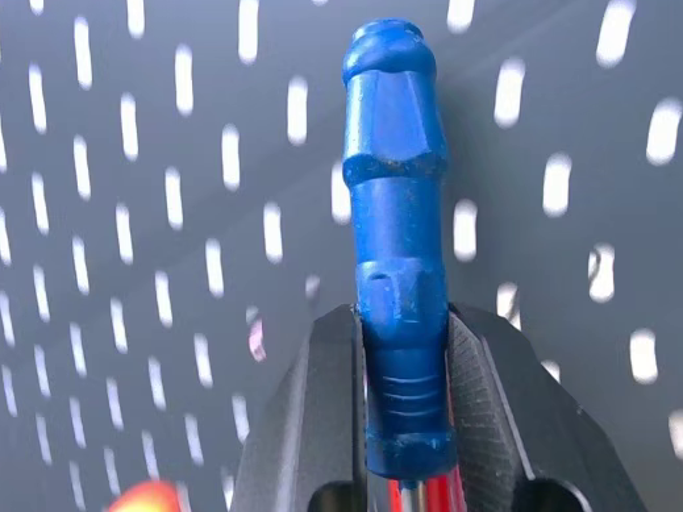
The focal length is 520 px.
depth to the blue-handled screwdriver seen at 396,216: 0.093 metres
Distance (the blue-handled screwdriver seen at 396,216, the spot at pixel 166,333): 0.105 metres
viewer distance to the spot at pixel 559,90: 0.109 metres
